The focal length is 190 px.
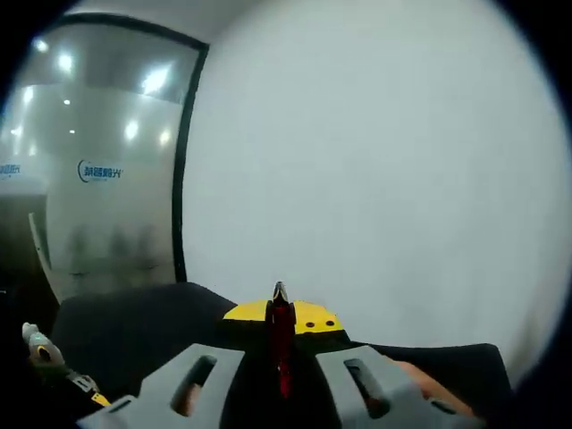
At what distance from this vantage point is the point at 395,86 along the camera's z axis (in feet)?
1.02

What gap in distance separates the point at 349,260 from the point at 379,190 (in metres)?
0.16

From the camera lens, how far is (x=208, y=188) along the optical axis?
2.321 ft

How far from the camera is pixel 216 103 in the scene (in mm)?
718

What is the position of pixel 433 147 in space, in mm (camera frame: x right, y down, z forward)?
(301, -132, 276)

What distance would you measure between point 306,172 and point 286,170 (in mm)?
60

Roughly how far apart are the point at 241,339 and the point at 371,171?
0.39 metres

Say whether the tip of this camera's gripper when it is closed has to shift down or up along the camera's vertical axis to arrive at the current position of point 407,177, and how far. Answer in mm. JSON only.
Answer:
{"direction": "up", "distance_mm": 127}

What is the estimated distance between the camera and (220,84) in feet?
2.36

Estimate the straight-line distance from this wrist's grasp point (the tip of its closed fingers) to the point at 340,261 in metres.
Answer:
0.30

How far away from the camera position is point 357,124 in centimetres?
37.7

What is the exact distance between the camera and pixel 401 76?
29.5cm

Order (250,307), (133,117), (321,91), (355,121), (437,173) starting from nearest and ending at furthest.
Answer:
(250,307) < (437,173) < (355,121) < (321,91) < (133,117)

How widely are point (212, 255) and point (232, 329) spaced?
0.68 m

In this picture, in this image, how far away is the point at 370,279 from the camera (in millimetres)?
357

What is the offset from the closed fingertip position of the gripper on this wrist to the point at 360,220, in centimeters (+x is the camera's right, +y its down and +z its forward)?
(15.0, -4.1, 24.9)

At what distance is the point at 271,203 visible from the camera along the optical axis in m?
0.52

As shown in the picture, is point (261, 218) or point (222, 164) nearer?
point (261, 218)

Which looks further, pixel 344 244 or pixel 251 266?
pixel 251 266

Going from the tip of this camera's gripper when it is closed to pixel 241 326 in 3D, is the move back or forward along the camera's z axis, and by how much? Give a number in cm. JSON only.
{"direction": "back", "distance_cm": 5.3}

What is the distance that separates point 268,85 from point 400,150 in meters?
0.47

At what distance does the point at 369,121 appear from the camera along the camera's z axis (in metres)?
0.36

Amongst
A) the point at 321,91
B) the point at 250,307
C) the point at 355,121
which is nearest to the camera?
the point at 250,307

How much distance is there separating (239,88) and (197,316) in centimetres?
84.4

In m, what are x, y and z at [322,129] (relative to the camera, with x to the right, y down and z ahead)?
(0.094, -0.207, 0.428)

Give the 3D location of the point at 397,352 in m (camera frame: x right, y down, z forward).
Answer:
(0.249, 0.306, 0.275)

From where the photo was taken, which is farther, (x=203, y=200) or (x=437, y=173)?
(x=203, y=200)
